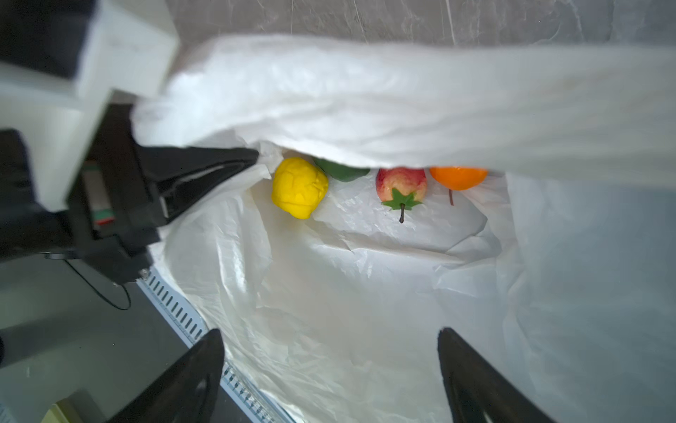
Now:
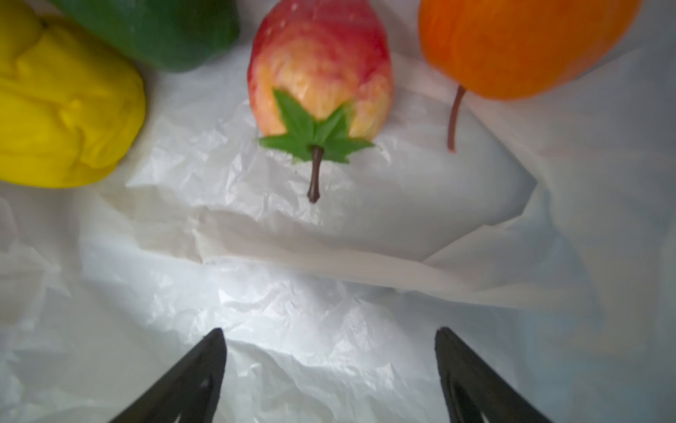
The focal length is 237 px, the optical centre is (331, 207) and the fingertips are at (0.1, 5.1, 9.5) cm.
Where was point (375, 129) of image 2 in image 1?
[422, 198]
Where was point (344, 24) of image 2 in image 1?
[412, 169]
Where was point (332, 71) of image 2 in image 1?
[409, 182]
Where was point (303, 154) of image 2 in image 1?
[397, 207]
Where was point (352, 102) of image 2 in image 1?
[415, 190]
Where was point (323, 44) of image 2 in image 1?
[406, 175]
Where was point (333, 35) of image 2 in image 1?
[408, 173]
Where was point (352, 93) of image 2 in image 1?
[415, 188]
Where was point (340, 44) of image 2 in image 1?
[411, 175]
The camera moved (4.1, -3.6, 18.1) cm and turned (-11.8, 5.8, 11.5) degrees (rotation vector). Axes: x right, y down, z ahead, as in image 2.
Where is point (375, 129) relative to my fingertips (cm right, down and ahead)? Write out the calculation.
Match in image 1: (422, 198)
Lens distortion: small, but non-square pixels can throw off triangulation
Depth by eye: about 11.1 cm
Right of the camera: about 2.0 cm
Down from the camera: about -3.4 cm
From the fingertips = (right, down, depth) - fingertips = (2.0, -3.4, 11.1) - (0.1, 5.1, 9.5) = (1.9, -8.5, 1.6) cm
Between the fingers? no
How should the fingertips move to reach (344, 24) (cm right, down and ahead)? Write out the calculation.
Match in image 1: (412, 169)
Lens distortion: small, but non-square pixels can throw off triangulation
Depth by eye: about 9.4 cm
Right of the camera: about 0.5 cm
Down from the camera: about -6.8 cm
From the fingertips = (right, down, depth) - fingertips = (0.5, -6.8, 9.4) - (0.1, 5.1, 9.5) = (0.4, -11.9, -0.1) cm
Between the fingers? no
